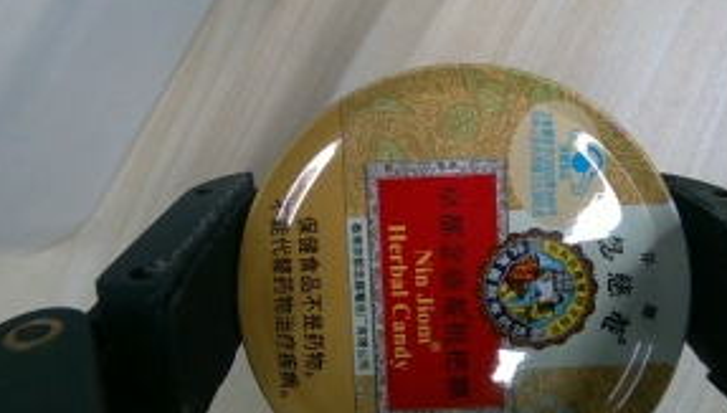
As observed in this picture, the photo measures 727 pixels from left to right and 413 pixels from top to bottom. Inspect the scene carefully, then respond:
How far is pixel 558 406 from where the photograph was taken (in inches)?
3.04

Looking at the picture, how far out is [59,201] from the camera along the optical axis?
0.168 meters

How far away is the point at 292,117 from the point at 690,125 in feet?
0.385

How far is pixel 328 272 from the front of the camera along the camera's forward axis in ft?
0.262

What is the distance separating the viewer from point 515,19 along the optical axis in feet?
0.519

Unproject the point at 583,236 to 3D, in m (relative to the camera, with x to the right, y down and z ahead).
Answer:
(0.031, 0.004, 0.076)

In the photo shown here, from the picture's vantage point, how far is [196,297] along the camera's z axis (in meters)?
0.075

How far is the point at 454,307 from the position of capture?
0.078 m

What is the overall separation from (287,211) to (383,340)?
0.075 ft

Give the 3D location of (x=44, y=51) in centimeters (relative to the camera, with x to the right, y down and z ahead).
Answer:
(-9.6, -4.7, 16.9)

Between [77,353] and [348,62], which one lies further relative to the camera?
[348,62]

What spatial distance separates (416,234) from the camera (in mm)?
78

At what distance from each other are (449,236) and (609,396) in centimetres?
3.2

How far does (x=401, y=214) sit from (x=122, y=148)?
0.389 feet

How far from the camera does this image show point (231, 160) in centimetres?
16.5

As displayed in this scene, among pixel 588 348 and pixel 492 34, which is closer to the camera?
pixel 588 348

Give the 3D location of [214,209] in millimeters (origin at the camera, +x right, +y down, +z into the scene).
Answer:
(-22, 0, 85)

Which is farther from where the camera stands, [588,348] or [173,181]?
[173,181]

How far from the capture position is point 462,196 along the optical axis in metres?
0.077

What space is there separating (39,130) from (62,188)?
1.9 cm
